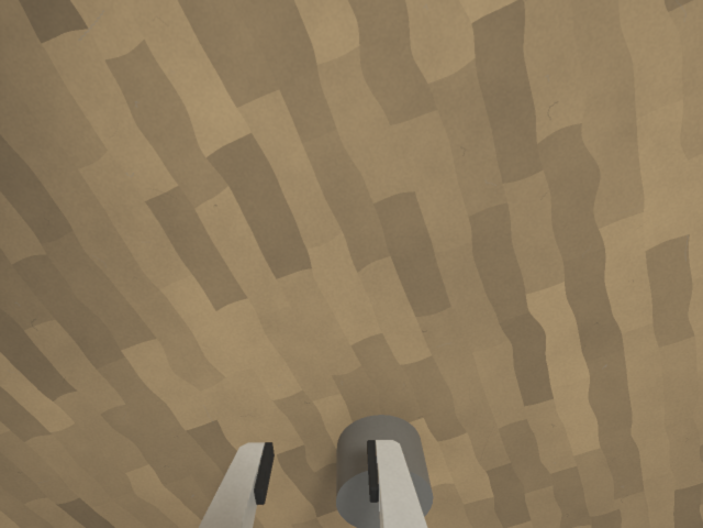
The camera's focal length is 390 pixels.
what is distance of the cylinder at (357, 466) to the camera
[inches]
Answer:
4.7 inches, roughly.
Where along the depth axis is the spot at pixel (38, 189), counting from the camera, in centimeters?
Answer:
10.0 centimeters, roughly.
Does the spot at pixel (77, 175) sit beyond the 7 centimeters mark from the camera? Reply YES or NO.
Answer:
YES.
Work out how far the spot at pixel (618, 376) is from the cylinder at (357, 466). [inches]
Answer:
The distance is about 3.6 inches.
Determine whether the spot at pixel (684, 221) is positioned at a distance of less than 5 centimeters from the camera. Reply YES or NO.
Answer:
NO.
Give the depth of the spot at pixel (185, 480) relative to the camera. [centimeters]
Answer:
I'd estimate 14.6 centimeters.
